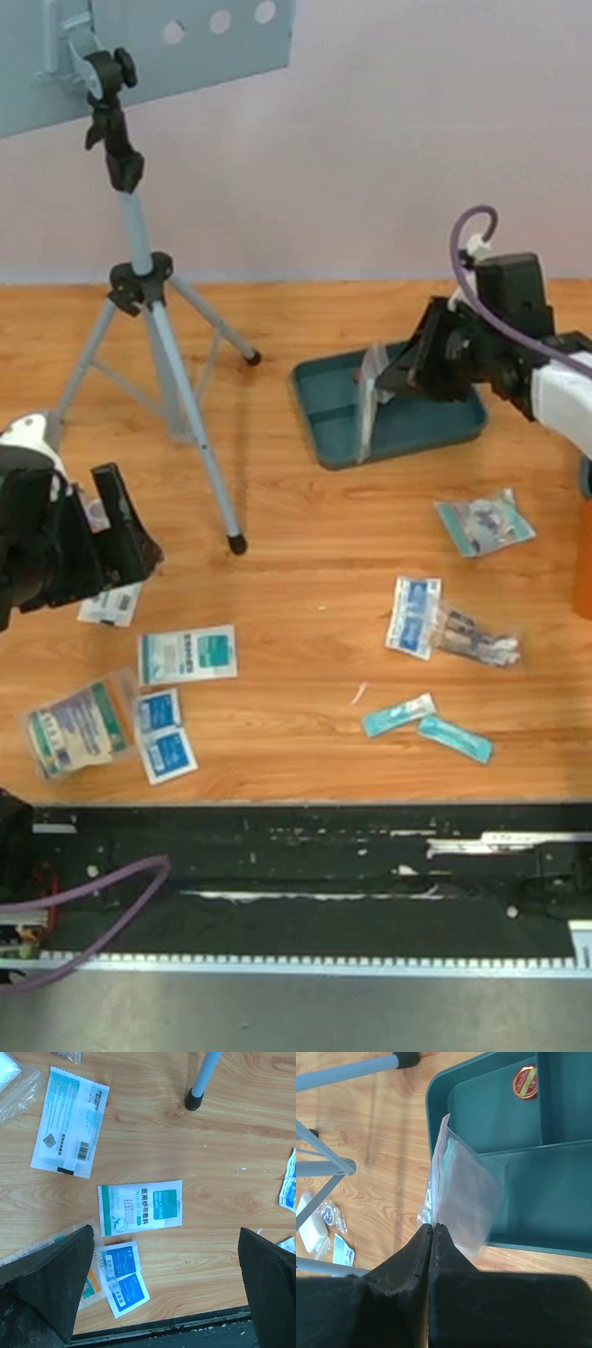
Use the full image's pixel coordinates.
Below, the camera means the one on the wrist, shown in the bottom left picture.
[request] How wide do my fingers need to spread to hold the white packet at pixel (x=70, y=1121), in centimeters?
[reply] approximately 5.8 cm
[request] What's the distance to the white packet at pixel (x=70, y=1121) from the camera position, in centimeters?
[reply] approximately 27.6 cm
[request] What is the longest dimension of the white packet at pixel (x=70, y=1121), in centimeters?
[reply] approximately 10.1 cm
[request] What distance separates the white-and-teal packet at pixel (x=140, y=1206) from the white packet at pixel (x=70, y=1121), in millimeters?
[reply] approximately 121 mm
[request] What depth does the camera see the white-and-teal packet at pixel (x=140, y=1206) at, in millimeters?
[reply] approximately 321 mm
